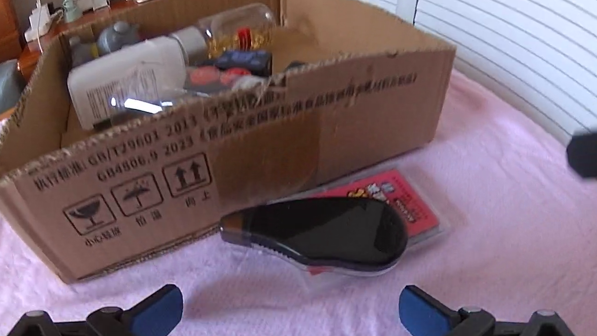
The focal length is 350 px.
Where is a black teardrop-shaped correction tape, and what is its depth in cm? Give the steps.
Location: (322, 231)
Edges: (220, 225), (408, 237)
Apparent size = sqrt((408 - 220)^2 + (237 - 225)^2) = 188 px
Real size: about 8.8 cm
Distance = focal length * real size / apparent size = 350 * 8.8 / 188 = 16.4 cm
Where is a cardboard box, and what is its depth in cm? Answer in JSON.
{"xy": [248, 155], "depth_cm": 15.6}
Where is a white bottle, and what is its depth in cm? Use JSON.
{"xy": [124, 86], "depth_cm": 20.1}
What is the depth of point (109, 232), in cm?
14.5
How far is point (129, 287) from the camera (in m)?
0.158
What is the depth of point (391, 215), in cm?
16.0
